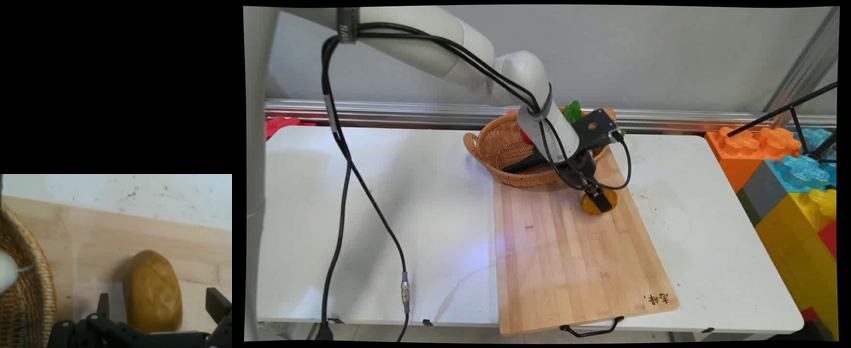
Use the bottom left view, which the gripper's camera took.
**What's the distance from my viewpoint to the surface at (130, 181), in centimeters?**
approx. 28.9 cm

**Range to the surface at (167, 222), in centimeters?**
approx. 26.9 cm

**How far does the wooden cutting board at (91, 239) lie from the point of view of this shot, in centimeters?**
approx. 25.7 cm

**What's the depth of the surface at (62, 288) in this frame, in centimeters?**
approx. 24.1 cm

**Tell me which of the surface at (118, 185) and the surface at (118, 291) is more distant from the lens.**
the surface at (118, 185)

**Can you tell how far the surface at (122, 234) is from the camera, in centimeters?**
approx. 26.1 cm

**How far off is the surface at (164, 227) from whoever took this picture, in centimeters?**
approx. 26.6 cm

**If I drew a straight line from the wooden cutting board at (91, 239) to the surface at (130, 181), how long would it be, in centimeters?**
approx. 9.8 cm

